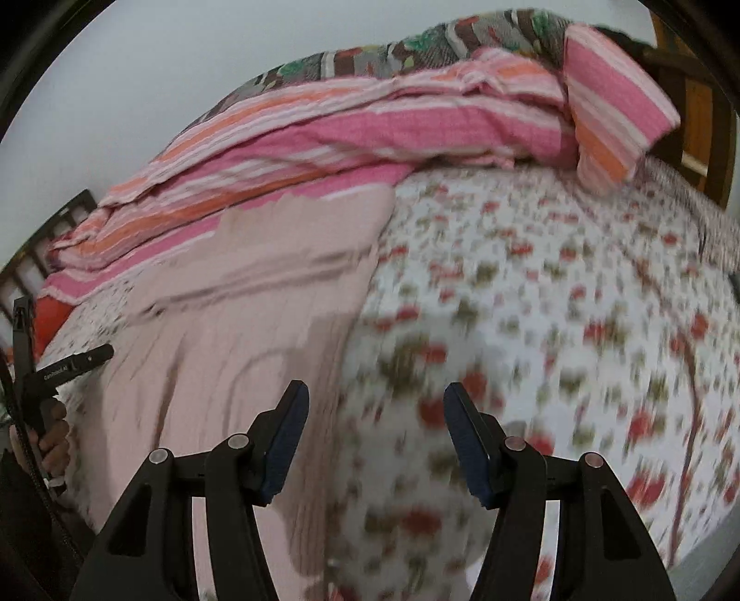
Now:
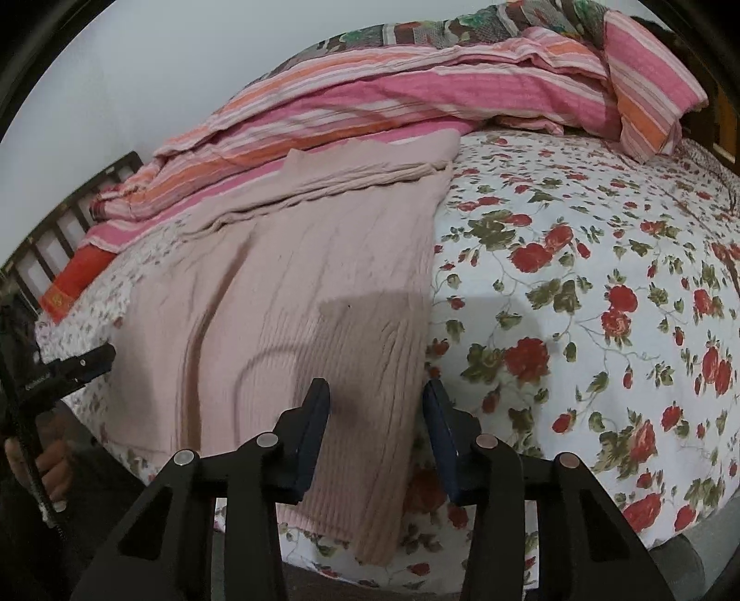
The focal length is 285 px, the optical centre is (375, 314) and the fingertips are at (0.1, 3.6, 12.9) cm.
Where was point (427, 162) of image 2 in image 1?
[348, 249]
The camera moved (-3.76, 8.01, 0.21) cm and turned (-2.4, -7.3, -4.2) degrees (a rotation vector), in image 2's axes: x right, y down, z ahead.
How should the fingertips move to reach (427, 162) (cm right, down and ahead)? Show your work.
Match in image 1: (348, 249)
Lens distortion: too large to triangulate
Depth ≈ 24.7 cm
Right of the camera ≈ 5.0 cm
Down from the camera ≈ -14.9 cm
Offset = (right, down, depth) - fingertips = (5.0, -14.9, 24.7) - (0.1, 3.6, 12.9) = (4.9, -18.5, 11.8) cm
If I closed now, would that point be between the fingertips? no
